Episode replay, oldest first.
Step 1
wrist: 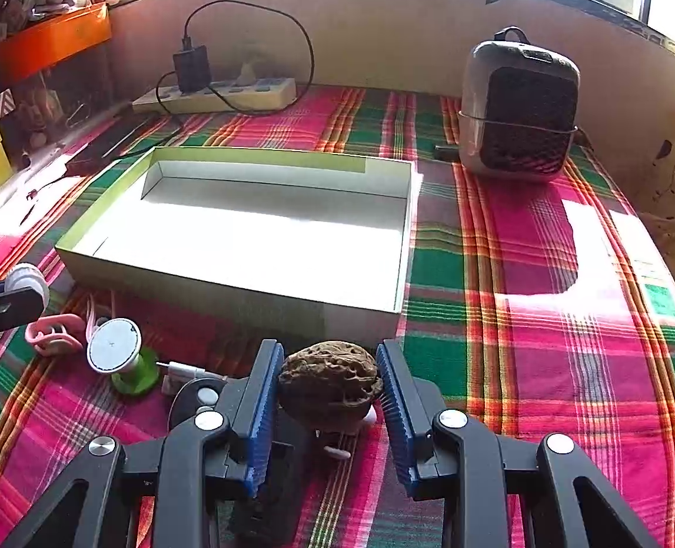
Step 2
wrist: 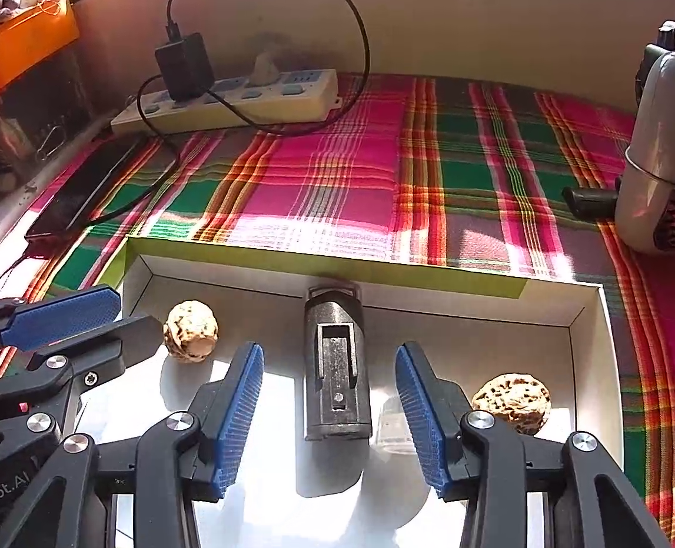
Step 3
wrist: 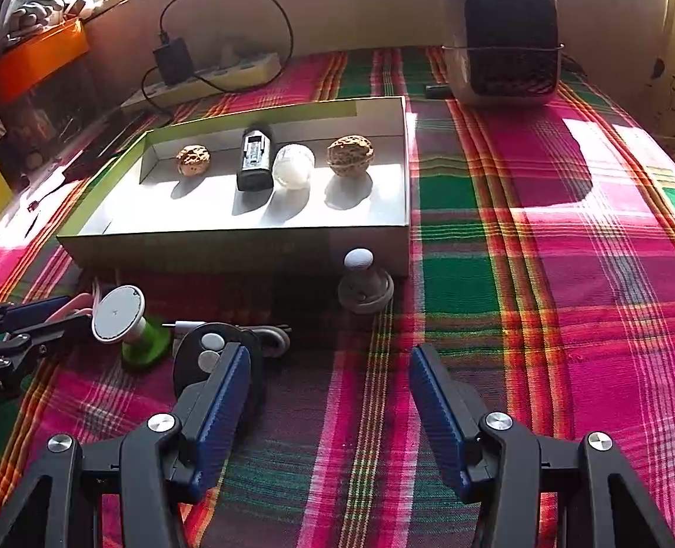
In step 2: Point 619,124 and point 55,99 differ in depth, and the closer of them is point 619,124.
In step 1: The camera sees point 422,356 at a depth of 0.19 metres.
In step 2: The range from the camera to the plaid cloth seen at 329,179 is 0.25 metres.
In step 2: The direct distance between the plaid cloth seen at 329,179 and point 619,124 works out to 0.34 metres.
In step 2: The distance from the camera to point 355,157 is 0.26 metres.
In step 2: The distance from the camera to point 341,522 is 0.12 metres.
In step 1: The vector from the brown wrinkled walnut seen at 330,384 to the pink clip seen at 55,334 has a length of 0.19 metres.
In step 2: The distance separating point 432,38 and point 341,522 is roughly 0.42 metres.
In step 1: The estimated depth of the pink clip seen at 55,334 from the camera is 0.18 metres.
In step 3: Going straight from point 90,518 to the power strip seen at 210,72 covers 0.55 metres.
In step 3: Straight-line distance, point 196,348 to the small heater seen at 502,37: 0.32 metres.
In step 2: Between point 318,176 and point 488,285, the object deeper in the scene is point 318,176.
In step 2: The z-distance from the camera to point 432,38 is 0.32 metres.
